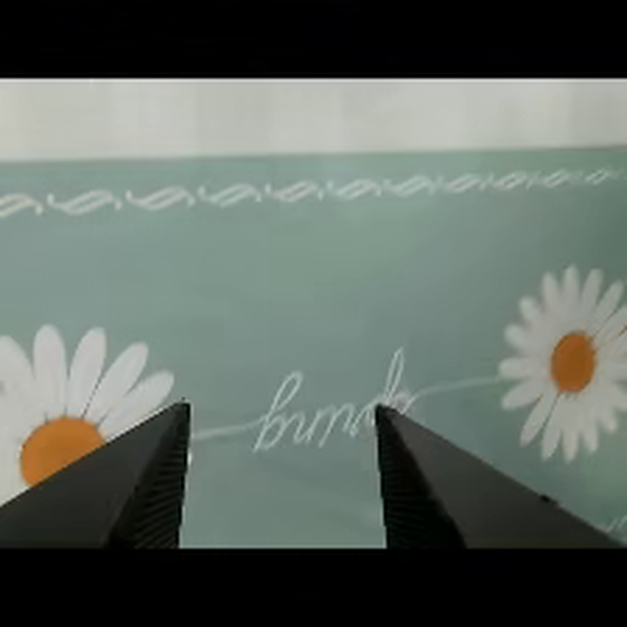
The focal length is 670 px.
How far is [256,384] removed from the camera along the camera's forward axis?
345 mm

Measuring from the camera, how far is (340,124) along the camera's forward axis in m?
0.350

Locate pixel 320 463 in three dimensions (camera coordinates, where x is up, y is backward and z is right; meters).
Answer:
(-0.075, -0.364, 0.015)

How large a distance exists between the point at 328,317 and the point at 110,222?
4.82 inches

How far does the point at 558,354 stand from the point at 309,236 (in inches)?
7.46

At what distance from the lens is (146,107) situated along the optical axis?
1.014 feet

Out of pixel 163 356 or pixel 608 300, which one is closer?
pixel 163 356

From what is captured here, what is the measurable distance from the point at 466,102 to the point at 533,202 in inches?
2.99

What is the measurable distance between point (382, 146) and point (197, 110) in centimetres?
10.3

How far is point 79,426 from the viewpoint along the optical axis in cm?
31.0

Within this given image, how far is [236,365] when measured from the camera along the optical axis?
340 mm

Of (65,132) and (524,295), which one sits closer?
(65,132)

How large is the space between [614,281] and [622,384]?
0.071m

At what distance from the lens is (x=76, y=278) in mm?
305

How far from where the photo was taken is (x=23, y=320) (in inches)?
11.68

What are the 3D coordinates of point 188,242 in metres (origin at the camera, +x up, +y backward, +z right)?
(0.040, -0.324, -0.050)

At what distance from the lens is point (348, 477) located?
372 mm

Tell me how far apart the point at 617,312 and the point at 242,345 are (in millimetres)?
262

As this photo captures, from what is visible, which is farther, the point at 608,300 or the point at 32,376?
the point at 608,300

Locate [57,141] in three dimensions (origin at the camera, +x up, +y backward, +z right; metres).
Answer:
(0.081, -0.295, -0.103)

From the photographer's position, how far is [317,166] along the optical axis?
34.8cm
